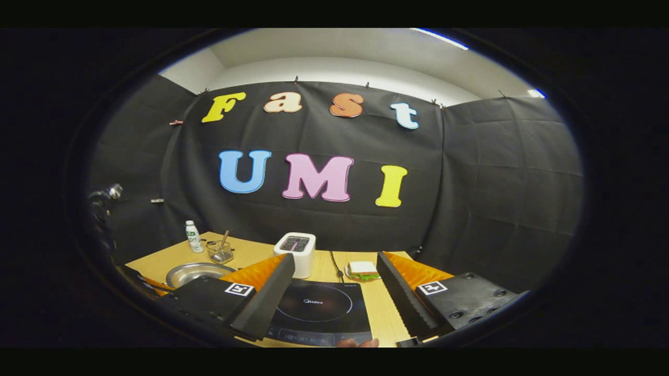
- range to point column 314, row 131: 31.4 in
- Distance (point column 403, row 242, point column 395, row 90): 47.3 in
- estimated depth of point column 343, row 255: 28.9 in
- point column 424, row 115 camera distance: 31.1 in
